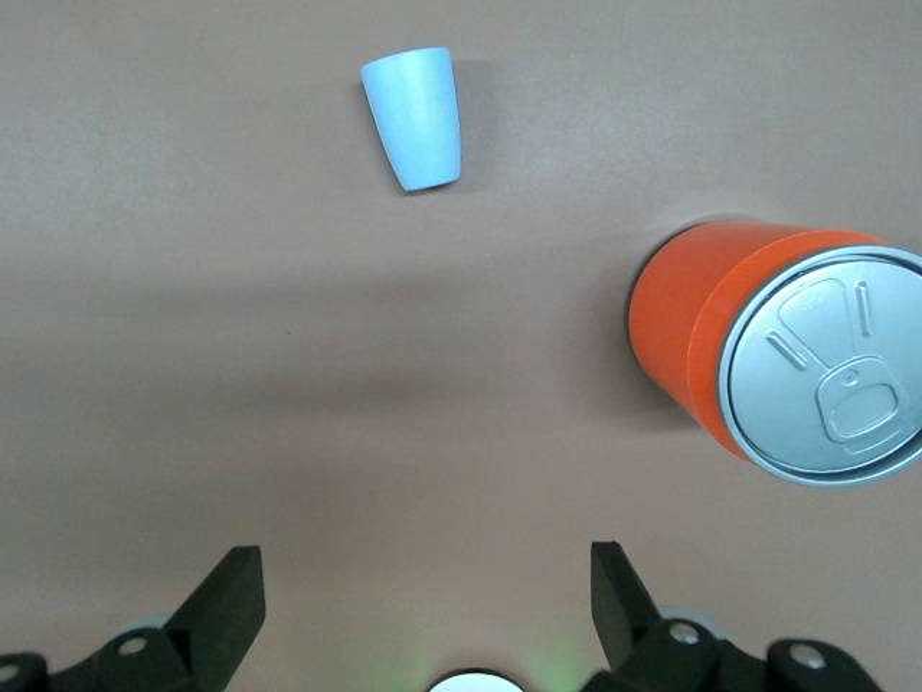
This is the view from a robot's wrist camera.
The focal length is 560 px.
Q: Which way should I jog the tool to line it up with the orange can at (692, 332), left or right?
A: right
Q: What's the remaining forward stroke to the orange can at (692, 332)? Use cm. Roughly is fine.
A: 24
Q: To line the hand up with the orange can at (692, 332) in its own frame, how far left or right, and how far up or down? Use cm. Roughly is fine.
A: right: 18 / up: 4
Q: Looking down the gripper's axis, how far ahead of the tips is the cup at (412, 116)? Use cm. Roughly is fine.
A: 33
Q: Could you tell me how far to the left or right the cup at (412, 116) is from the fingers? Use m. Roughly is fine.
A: left: 0.03
